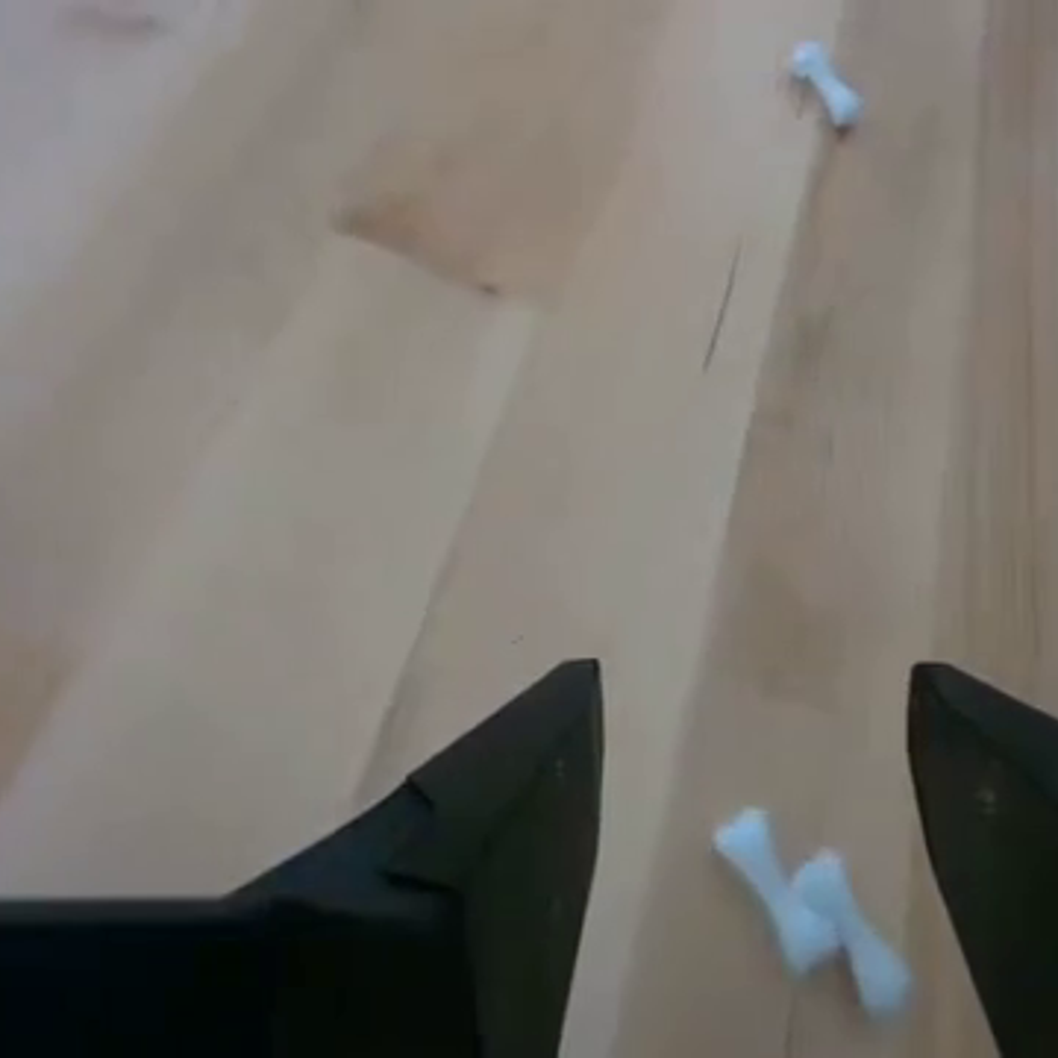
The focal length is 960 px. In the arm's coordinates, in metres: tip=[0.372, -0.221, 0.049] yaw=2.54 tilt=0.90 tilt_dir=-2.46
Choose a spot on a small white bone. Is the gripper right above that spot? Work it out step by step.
Small white bone: at (745, 839)
Going straight down, the gripper lands at: (629, 802)
Error right in the image: about 0.019 m
Error up in the image: about -0.005 m
Image right, in the arm's axes = (cos(yaw), sin(yaw)) = (cos(2.54), sin(2.54)) = (-0.824, 0.566)
Image up, in the arm's axes = (-sin(yaw), cos(yaw)) = (-0.566, -0.824)
Move = error right * image right + error up * image up = 0.019 * (-0.824, 0.566) + (-0.005) * (-0.566, -0.824) = (-0.013, 0.015) m
New position = tip + move = (0.372, -0.221) + (-0.013, 0.015) = (0.359, -0.206) m
Distance to move = sqrt((-0.013)^2 + 0.015^2) = 0.01985 m
Lined up (within 0.02 m)? 0.01985 < 0.02, so yes
